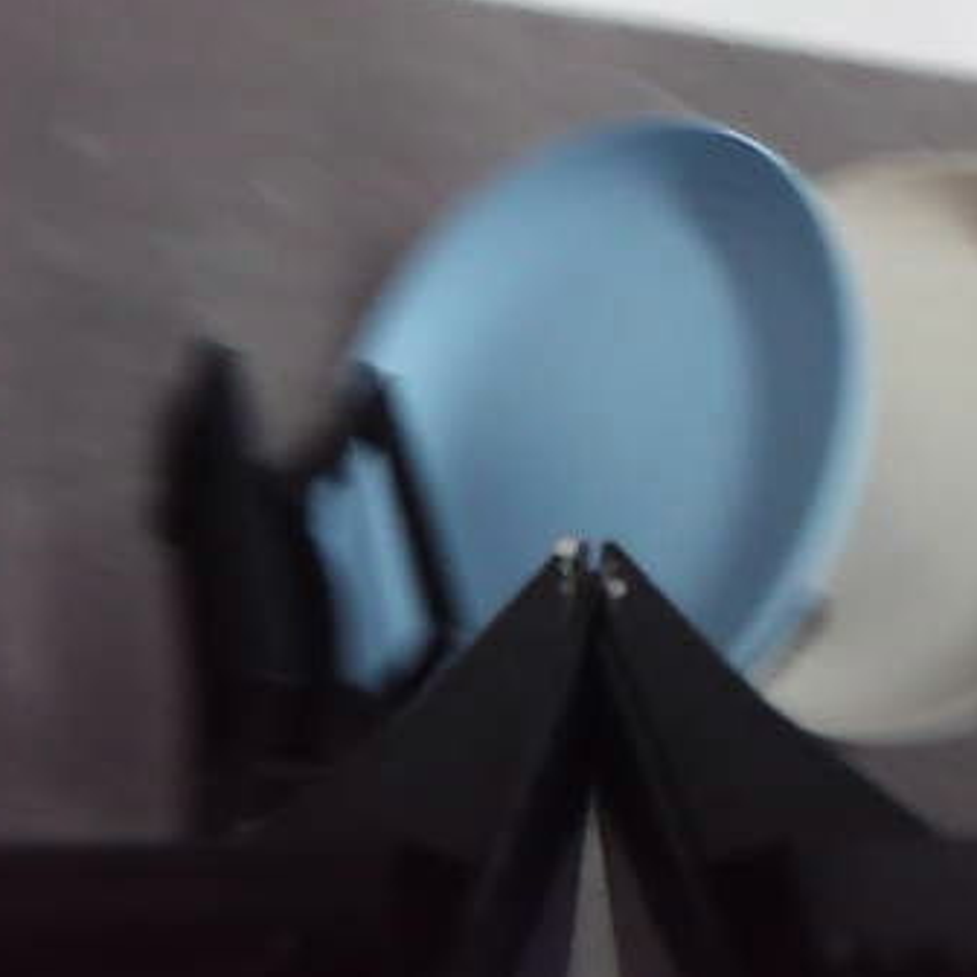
Q: Can you tell how far the blue plate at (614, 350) is from the camera? Reply in plain English.
A: Around 41.1 centimeters.
Q: To get my fingers lined up with the blue plate, which way and how far do I move sideways? Reply in plain English.
A: Maybe 0.8 centimeters to the right.
